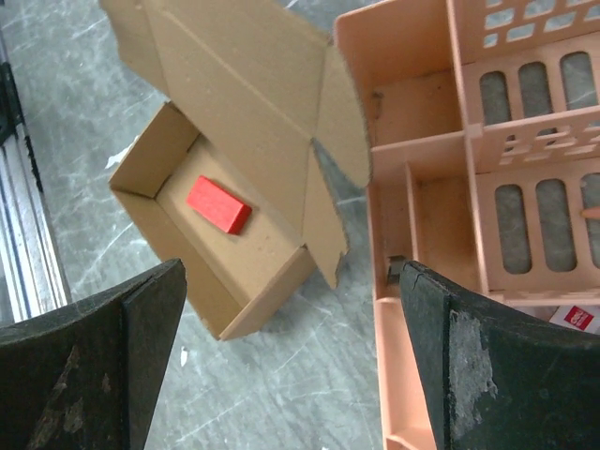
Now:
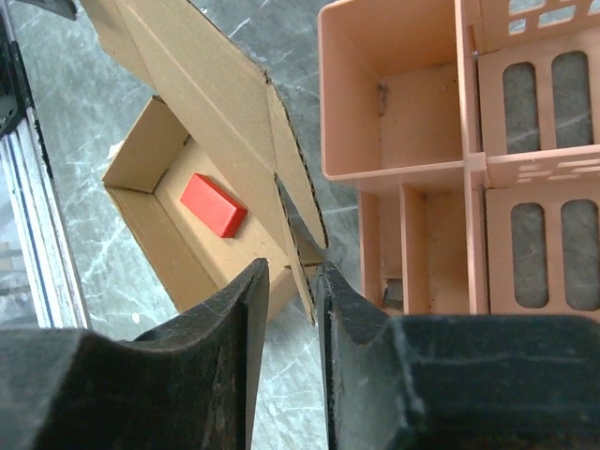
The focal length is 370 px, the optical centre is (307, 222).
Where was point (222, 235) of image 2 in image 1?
[228, 232]
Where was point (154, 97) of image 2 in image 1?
[166, 103]
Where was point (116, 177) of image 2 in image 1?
[123, 180]
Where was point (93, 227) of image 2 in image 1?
[86, 236]
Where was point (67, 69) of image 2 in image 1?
[64, 87]
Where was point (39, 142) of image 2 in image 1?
[29, 156]
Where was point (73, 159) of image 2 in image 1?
[67, 172]
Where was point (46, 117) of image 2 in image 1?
[38, 132]
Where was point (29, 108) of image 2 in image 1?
[19, 124]
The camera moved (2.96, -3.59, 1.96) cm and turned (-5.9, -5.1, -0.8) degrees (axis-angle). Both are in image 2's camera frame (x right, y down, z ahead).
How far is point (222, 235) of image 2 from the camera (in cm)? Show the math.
Same point in image 1: (228, 232)
Lens distortion: small
Without the rotation = (228, 232) rotated by (5.9, 5.1, 0.8) degrees = (262, 193)
Shift in y = 193 − 235 = -42 px
Pixels from centre = 193 − 222 = -29 px
Depth = (focal length × move down − pixels from centre × move ahead) / shift = (370 × (-3.59) − (-29) × 1.96) / (-42) = (-1328.3 − (-56.84)) / (-42) = -1271.46 / (-42) = 30.3 cm
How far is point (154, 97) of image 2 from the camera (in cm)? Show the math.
Same point in image 1: (166, 103)
Lens distortion: small
Without the rotation = (166, 103) rotated by (5.9, 5.1, 0.8) degrees = (200, 62)
Shift in x = 200 − 154 = 46 px
Pixels from centre = 200 − 307 = -107 px
Depth = (focal length × move right − pixels from centre × move ahead) / shift = (370 × 2.96 − (-107) × 1.96) / 46 = (1095.2 − (-209.72)) / 46 = 1304.92 / 46 = 28.4 cm
